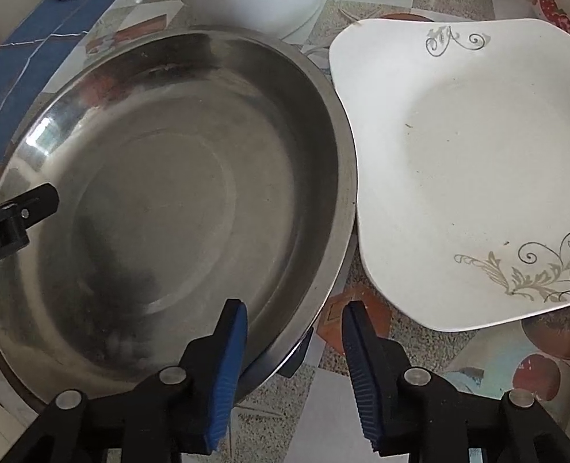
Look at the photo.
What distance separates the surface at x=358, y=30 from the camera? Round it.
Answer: 17 centimeters or so.
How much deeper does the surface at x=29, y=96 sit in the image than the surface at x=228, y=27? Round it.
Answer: By about 8 centimeters.
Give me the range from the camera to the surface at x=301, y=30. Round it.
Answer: The surface at x=301, y=30 sits about 22 centimeters away.
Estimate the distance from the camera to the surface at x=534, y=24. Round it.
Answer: It's roughly 15 centimeters from the lens.
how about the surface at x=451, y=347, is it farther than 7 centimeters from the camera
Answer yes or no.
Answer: yes
